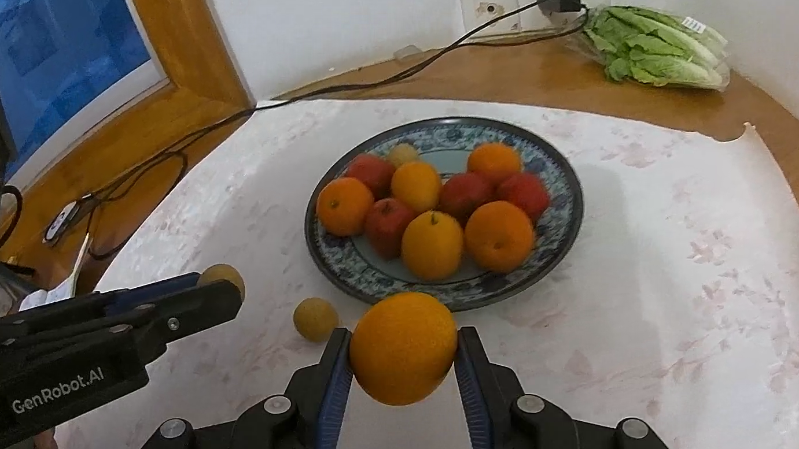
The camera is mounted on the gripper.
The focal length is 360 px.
With x set to the bagged lettuce's center column, would img[:, :x] contain the orange at (x=404, y=344)'s center? Format: JSON

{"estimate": "yes"}

To put the bagged lettuce at the image centre by turning the camera, should the camera turn right or left? Format: JSON

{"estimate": "right"}

